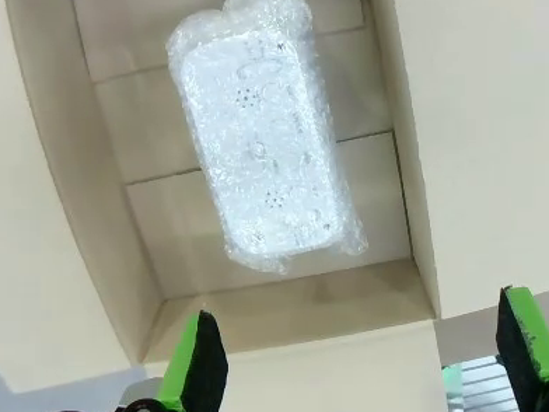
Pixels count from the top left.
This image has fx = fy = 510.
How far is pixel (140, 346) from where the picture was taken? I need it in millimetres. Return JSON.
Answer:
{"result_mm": 420}
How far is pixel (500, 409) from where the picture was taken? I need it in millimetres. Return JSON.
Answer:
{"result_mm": 733}
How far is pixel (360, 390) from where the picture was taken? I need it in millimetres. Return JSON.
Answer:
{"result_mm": 386}
